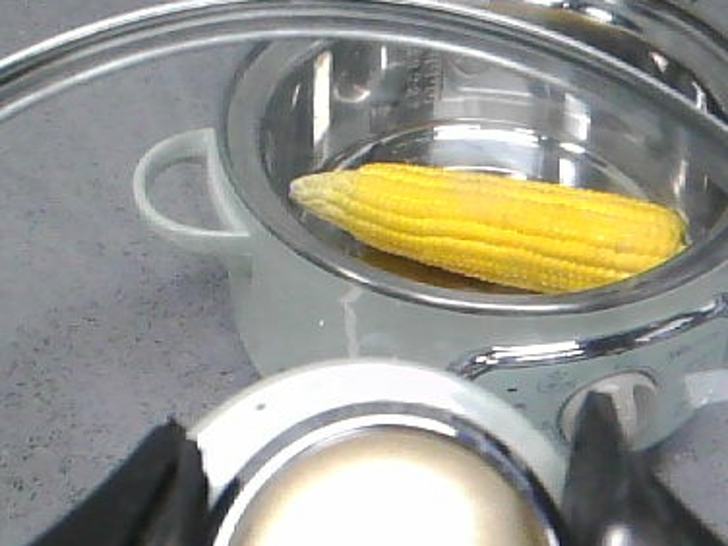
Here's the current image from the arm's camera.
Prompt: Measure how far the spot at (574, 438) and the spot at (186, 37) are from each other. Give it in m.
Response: 0.12 m

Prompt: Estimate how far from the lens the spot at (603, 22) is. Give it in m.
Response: 0.47 m

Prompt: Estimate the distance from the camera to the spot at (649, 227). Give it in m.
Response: 0.40 m

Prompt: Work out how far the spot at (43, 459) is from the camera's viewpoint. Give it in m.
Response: 0.45 m

